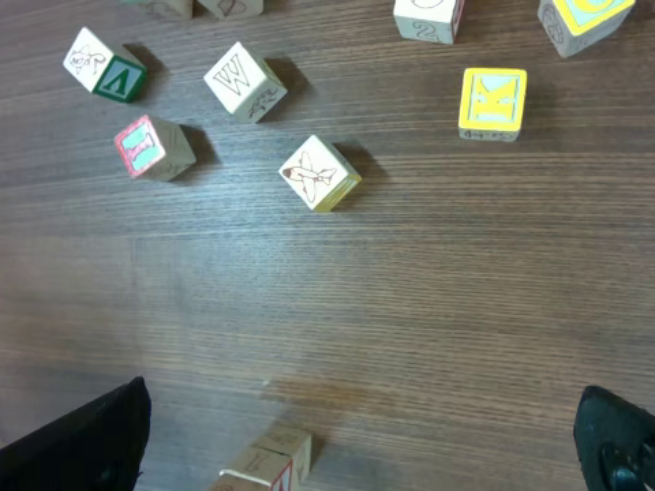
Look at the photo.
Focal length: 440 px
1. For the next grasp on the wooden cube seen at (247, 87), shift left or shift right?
left
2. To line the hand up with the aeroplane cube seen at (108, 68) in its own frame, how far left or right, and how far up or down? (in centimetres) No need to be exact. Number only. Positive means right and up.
(-16, 6)
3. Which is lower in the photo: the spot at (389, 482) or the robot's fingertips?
the spot at (389, 482)
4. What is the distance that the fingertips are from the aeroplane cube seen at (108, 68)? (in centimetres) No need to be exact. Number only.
29
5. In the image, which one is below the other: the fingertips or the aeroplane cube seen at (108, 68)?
the fingertips
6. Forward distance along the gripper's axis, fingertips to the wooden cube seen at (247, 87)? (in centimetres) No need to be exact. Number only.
19
